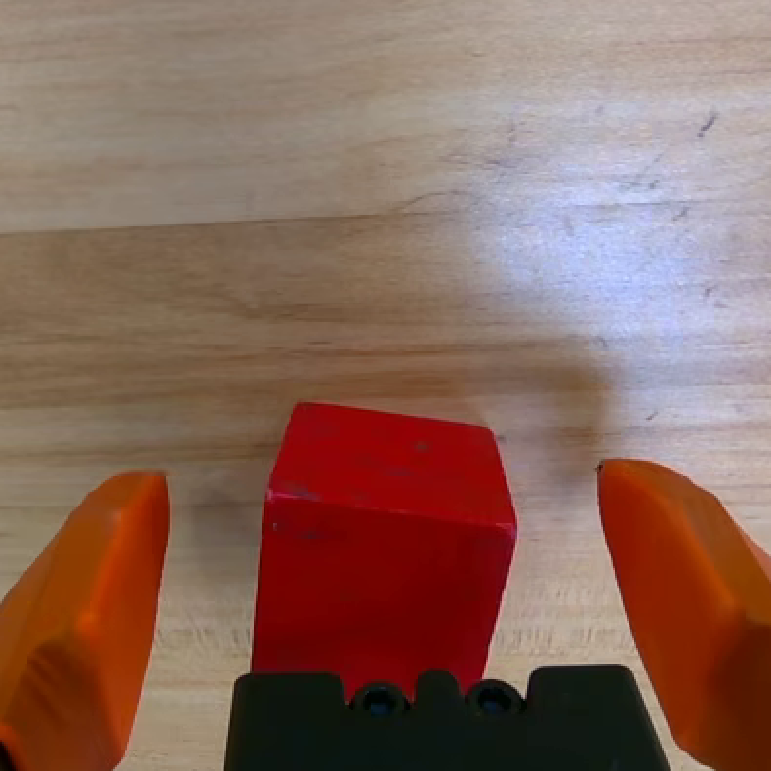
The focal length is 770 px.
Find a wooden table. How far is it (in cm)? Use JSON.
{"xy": [303, 153], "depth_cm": 13.7}
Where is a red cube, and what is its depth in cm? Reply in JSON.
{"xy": [383, 543], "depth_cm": 11.5}
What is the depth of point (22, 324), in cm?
15.4
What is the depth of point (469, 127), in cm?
13.3
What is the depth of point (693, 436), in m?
0.15
